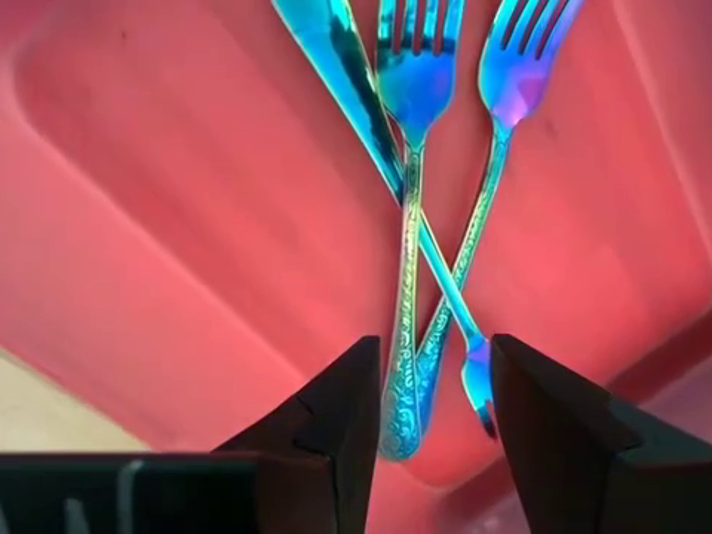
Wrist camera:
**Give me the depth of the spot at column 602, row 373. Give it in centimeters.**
Around 21.1 cm

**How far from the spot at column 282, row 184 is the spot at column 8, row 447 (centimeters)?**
Around 14.0 cm

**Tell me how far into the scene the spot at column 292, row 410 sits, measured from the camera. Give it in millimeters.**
Around 70 mm

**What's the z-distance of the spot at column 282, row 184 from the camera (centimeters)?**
Around 16.0 cm

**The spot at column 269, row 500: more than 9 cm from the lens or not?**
No

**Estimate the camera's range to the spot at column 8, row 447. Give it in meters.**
Around 0.184 m

